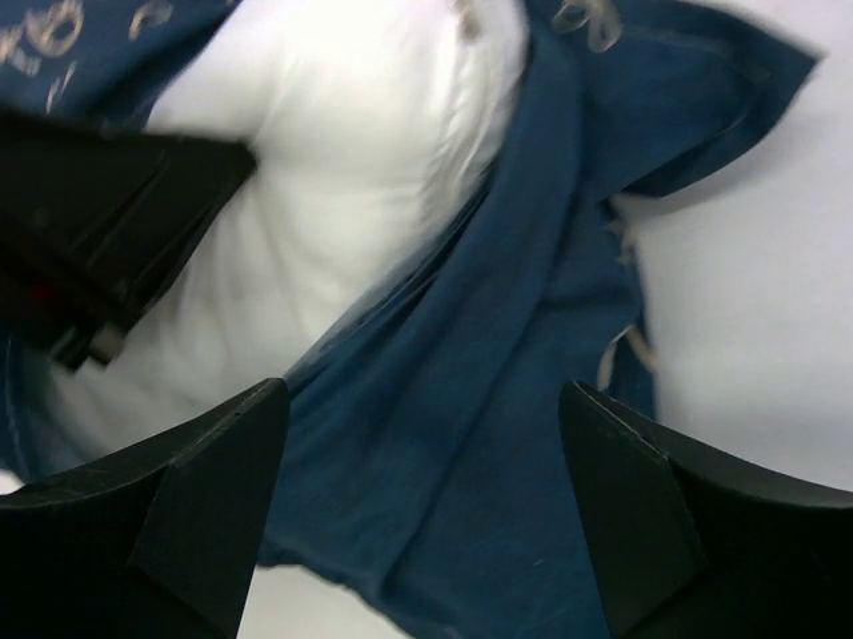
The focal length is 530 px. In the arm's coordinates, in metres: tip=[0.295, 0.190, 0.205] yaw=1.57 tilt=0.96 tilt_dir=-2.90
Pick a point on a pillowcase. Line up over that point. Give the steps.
Pillowcase: at (520, 400)
Where the gripper would land: (474, 371)
Gap right in the image ≈ 0.017 m
Gap up in the image ≈ -0.013 m
Image right, in the arm's axes = (cos(yaw), sin(yaw)) = (cos(1.57), sin(1.57)) = (0.001, 1.000)
Image up, in the arm's axes = (-sin(yaw), cos(yaw)) = (-1.000, 0.001)
Move = gap right · image right + gap up · image up = 0.017 · (0.001, 1.000) + (-0.013) · (-1.000, 0.001) = (0.013, 0.017) m
Target = tip + move = (0.295, 0.190) + (0.013, 0.017) = (0.308, 0.207) m
Length of the move = √(0.013² + 0.017²) = 0.021 m
Lined up already (within 0.02 m)? 0.021 ≥ 0.02, so no
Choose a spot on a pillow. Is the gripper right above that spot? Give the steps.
Pillow: at (333, 161)
Where the gripper would land: (474, 371)
Gap right in the image ≈ -0.042 m
Gap up in the image ≈ 0.078 m
Image right, in the arm's axes = (cos(yaw), sin(yaw)) = (cos(1.57), sin(1.57)) = (0.001, 1.000)
Image up, in the arm's axes = (-sin(yaw), cos(yaw)) = (-1.000, 0.001)
Move = gap right · image right + gap up · image up = -0.042 · (0.001, 1.000) + 0.078 · (-1.000, 0.001) = (-0.078, -0.042) m
Target = tip + move = (0.295, 0.190) + (-0.078, -0.042) = (0.217, 0.148) m
Length of the move = √((-0.078)² + (-0.042)²) = 0.089 m
Lined up (within 0.02 m)? 0.089 ≥ 0.02, so no
